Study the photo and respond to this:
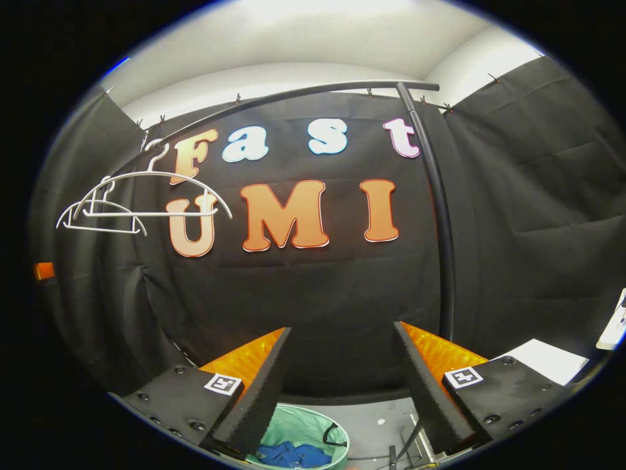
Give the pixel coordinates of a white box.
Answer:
(548,358)

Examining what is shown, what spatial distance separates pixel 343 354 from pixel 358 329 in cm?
19.8

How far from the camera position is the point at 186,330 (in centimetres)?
94.5

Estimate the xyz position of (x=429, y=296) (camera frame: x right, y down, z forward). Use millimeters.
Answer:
(590, 356, 916)

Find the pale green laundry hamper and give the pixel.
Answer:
(302, 421)

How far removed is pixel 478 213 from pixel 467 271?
15.28 inches

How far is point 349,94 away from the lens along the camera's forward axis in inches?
42.12

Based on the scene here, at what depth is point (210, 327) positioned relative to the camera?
0.94 meters

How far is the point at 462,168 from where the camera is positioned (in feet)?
3.23

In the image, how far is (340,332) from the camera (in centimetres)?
93.2

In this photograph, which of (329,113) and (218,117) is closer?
(218,117)

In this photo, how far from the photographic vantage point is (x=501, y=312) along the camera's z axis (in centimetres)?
77.8

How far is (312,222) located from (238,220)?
0.34 meters

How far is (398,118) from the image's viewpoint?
1.05 m

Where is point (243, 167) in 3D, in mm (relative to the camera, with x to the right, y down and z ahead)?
(-347, -372, 945)

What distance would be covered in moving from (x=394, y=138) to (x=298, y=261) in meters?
0.92

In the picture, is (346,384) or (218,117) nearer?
(218,117)

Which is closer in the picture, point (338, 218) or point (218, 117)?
point (218, 117)

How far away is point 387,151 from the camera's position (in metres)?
1.01
